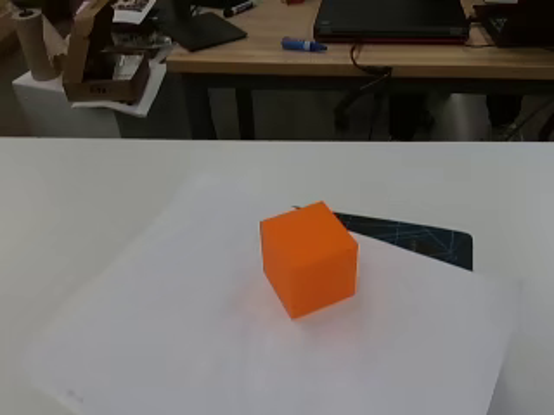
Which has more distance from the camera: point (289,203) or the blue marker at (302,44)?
blue marker at (302,44)
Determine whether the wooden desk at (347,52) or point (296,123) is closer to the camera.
wooden desk at (347,52)
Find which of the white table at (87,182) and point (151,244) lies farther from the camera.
white table at (87,182)
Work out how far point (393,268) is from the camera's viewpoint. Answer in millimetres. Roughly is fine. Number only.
384
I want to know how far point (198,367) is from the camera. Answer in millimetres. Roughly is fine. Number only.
328
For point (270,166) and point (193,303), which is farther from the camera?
point (270,166)
